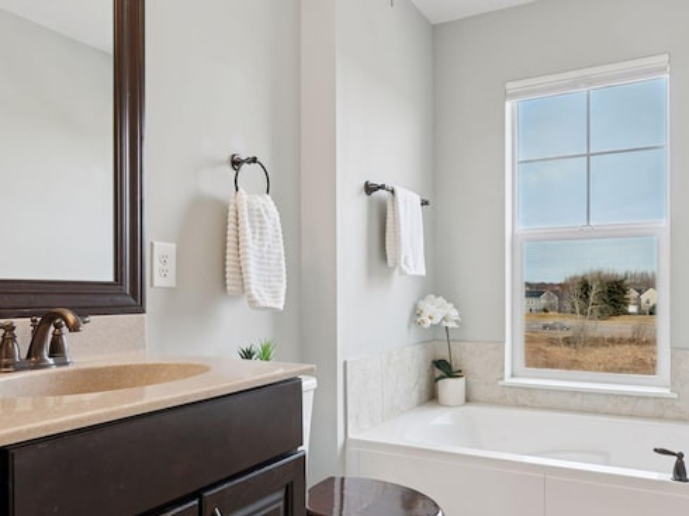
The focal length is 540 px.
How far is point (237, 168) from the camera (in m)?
1.84
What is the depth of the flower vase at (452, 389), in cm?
290.2
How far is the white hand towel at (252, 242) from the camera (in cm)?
176.5
